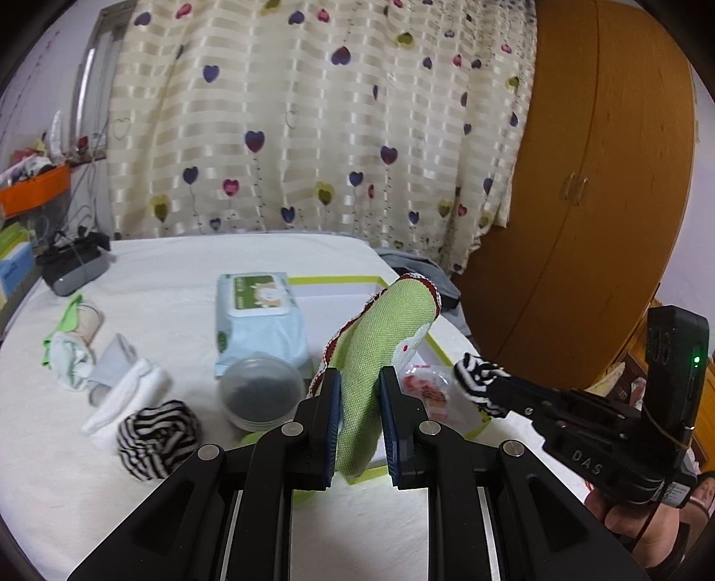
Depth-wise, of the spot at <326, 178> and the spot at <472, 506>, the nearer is the spot at <472, 506>.
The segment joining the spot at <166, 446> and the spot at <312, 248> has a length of 455 millimeters.
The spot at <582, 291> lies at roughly 679 millimeters from the camera.
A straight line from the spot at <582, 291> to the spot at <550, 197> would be 341 millimeters long.
